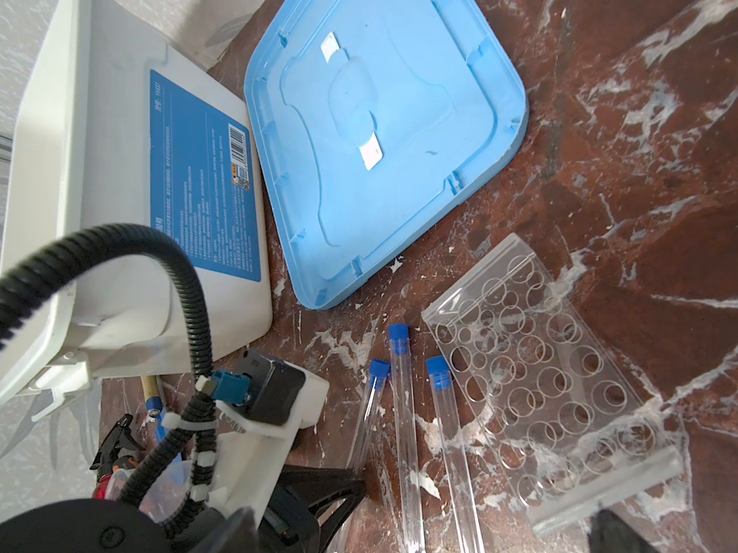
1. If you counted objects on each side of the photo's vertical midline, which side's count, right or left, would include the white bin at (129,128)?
Left
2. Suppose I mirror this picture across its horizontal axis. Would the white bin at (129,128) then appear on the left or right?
Left
